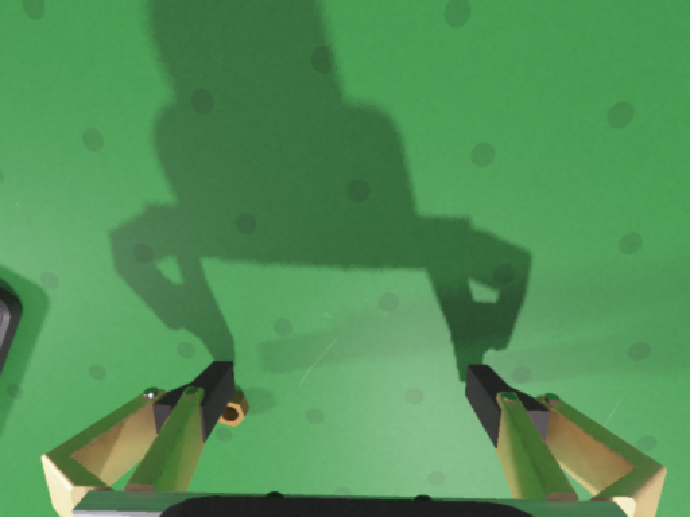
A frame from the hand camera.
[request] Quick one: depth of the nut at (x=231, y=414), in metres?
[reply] Depth: 0.155 m.
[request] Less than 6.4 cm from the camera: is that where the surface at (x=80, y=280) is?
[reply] no
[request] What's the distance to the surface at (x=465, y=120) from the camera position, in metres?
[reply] I'd estimate 0.118 m.
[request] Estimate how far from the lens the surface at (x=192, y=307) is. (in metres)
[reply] Looks like 0.144 m.
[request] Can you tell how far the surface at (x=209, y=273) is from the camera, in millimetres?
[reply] 140 mm.
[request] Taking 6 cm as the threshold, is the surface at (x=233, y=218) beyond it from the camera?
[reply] yes
